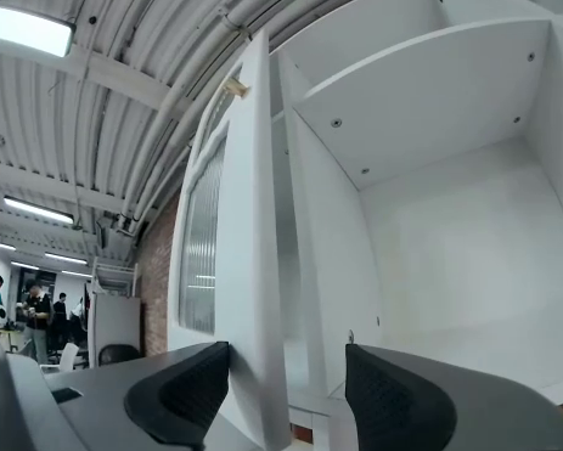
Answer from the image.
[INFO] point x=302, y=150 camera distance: 20 cm.
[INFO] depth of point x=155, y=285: 152 cm.
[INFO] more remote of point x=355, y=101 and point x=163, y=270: Point x=163, y=270.
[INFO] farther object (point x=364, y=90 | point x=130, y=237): Point x=130, y=237.
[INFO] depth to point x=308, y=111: 22 cm.
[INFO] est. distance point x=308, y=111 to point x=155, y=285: 193 cm.
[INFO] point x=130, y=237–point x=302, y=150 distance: 341 cm.
